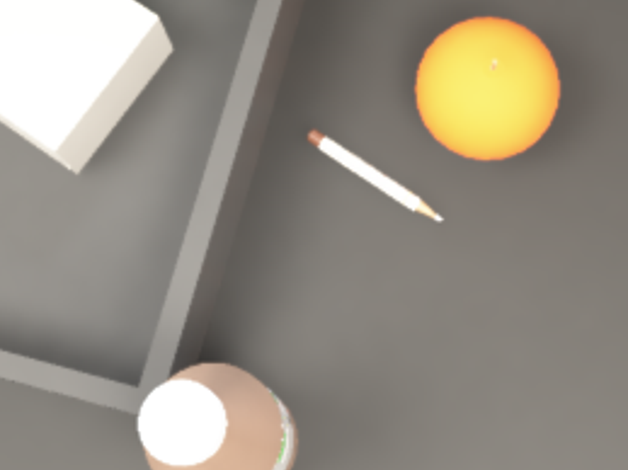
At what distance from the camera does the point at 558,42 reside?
733 millimetres

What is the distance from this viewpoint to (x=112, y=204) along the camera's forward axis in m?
0.72

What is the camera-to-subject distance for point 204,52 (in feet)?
2.42

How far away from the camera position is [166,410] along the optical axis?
1.549ft

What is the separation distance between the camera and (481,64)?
658mm

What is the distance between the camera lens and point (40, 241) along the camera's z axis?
721mm
